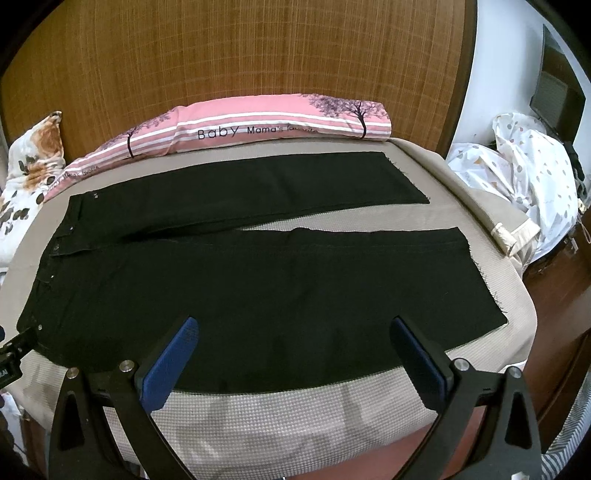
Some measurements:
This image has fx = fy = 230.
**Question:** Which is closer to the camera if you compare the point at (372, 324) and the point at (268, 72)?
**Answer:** The point at (372, 324).

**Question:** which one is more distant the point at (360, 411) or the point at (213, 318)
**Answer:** The point at (213, 318).

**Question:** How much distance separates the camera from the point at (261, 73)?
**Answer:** Around 49.5 cm.

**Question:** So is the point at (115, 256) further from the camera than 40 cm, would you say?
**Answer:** No.

